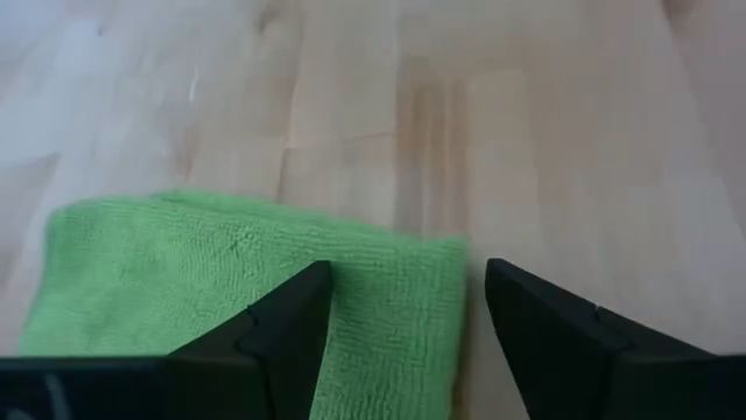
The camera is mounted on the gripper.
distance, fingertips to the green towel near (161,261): 10 centimetres
